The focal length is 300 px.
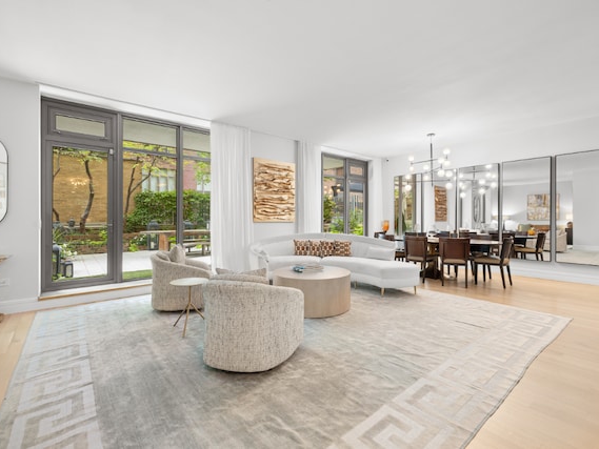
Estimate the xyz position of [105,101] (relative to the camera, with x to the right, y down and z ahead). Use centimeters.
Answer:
(-286, -182, 446)

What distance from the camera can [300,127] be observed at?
5919mm

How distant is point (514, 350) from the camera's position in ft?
8.66

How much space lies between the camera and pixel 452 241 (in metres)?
5.16

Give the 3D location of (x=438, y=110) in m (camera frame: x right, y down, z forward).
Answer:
(2.31, -1.88, 4.90)

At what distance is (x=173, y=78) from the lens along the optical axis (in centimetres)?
382

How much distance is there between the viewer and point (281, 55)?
10.8 ft

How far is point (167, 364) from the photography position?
7.95 ft

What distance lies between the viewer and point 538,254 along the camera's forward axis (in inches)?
235

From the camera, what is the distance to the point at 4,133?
381 centimetres

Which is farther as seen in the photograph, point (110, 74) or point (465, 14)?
point (110, 74)

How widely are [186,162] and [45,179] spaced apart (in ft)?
6.72

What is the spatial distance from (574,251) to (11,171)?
9071 mm

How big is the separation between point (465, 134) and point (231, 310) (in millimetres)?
6249

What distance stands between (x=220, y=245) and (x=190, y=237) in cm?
62

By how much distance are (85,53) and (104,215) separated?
2.39 m

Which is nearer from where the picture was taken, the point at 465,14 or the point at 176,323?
the point at 465,14

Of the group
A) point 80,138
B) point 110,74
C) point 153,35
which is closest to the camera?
point 153,35

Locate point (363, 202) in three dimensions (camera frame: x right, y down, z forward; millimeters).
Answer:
(1889, -644, 8688)

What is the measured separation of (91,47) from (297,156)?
4.32 m

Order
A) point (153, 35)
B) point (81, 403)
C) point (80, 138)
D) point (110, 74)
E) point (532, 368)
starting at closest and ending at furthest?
point (81, 403), point (532, 368), point (153, 35), point (110, 74), point (80, 138)

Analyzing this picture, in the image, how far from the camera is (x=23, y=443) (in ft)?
5.18
